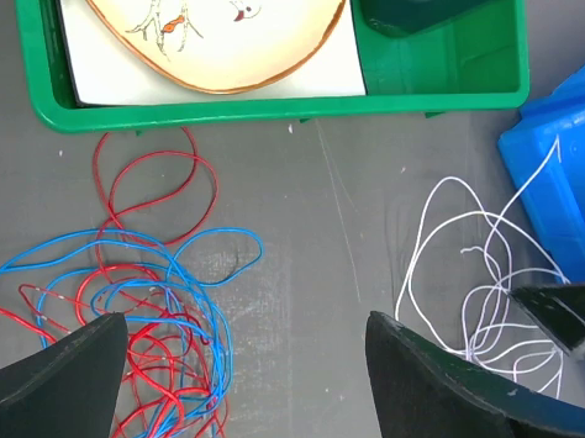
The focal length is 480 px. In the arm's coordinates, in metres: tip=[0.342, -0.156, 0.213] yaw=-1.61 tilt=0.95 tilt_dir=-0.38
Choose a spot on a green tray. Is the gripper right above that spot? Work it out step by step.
Green tray: at (270, 104)
Going straight down, the gripper lands at: (127, 291)
Gap right in the picture ~ 0.076 m
Gap up in the picture ~ 0.116 m
Picture right, in the arm's axes = (cos(yaw), sin(yaw)) = (cos(-1.61), sin(-1.61)) = (-0.039, -0.999)
Picture up, in the arm's axes = (-sin(yaw), cos(yaw)) = (0.999, -0.039)
Move = gap right * picture right + gap up * picture up = 0.076 * (-0.039, -0.999) + 0.116 * (0.999, -0.039) = (0.113, -0.080) m
Goal = tip + move = (0.342, -0.156) + (0.113, -0.080) = (0.455, -0.236) m
Distance to move = sqrt(0.113**2 + (-0.080)**2) = 0.138 m
Lined up (within 0.02 m)? 0.138 >= 0.02, so no
